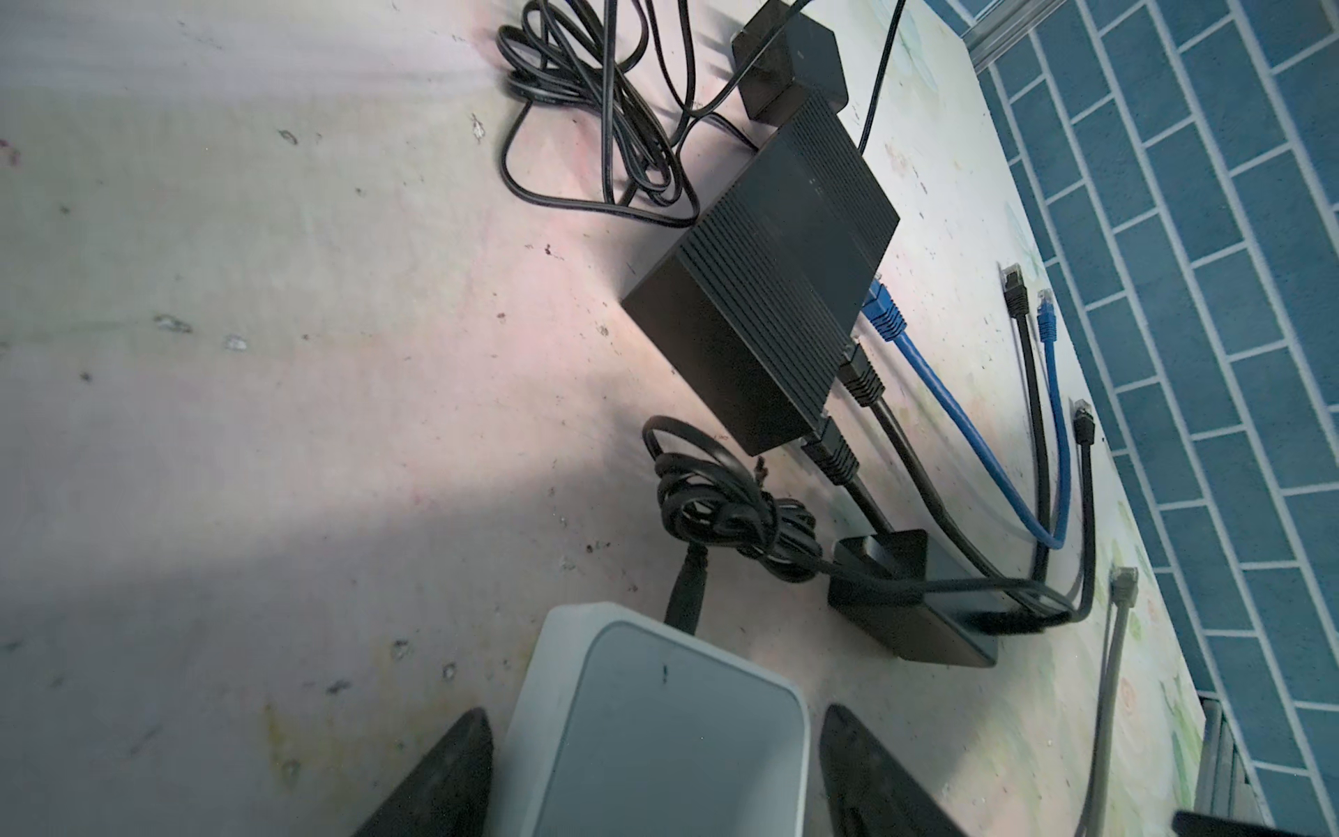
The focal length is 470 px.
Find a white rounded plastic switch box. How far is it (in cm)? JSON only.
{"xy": [657, 736], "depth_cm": 9.3}
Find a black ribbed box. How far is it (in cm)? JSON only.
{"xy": [746, 303], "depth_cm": 14.0}
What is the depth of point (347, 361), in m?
0.101
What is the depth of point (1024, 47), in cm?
56.0
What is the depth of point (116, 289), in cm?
8.3
